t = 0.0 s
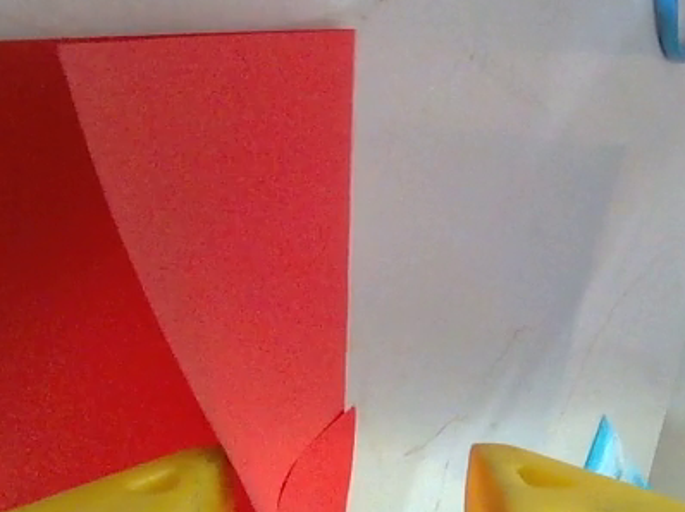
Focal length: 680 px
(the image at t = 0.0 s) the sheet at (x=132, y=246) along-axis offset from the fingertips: 3.7 centimeters
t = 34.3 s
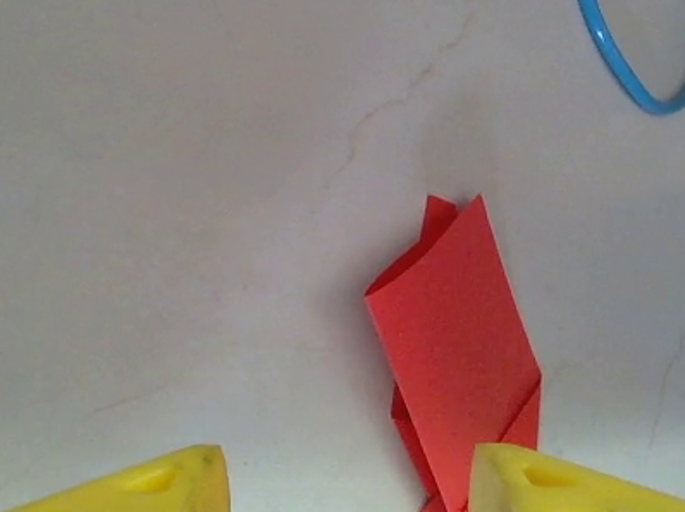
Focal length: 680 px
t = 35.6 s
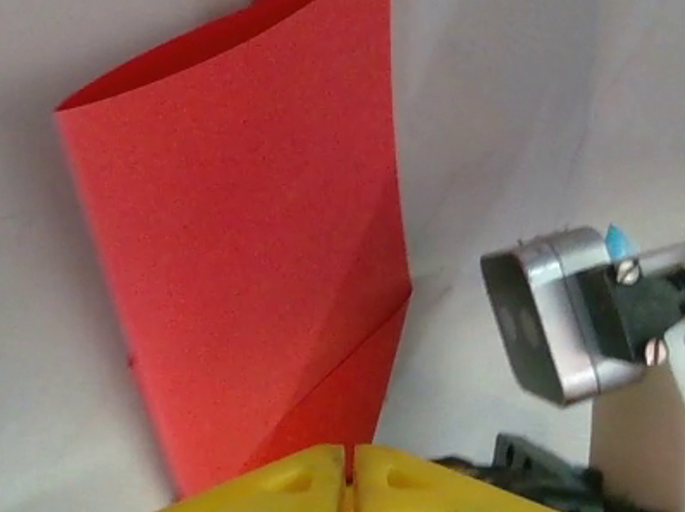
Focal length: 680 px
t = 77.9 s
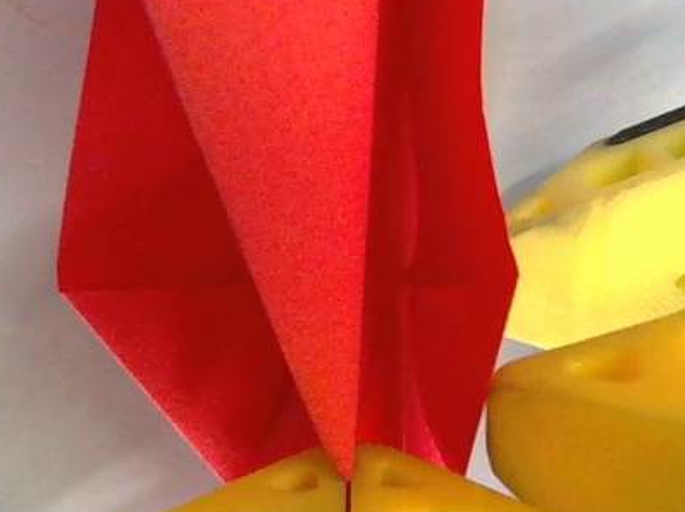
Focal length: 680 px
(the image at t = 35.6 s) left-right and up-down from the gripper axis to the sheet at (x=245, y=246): left: 2.3 centimeters, up: 0.2 centimeters
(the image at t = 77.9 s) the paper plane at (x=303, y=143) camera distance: 8.0 centimeters
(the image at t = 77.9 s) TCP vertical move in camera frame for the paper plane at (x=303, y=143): up
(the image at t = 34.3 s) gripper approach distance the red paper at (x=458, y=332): 17.7 centimeters
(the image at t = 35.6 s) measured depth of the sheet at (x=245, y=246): 15.2 centimeters
